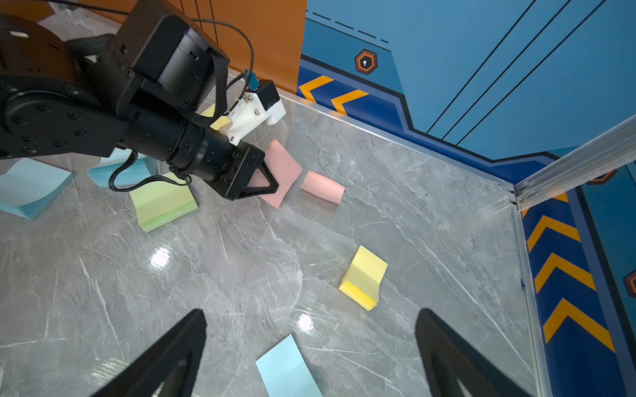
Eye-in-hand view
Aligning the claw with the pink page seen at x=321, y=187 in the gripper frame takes 0.6 inches right and 3.4 inches down.
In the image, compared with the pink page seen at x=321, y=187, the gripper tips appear lower.
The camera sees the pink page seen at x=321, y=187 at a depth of 16.2 inches.
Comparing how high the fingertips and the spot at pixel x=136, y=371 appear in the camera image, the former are higher.
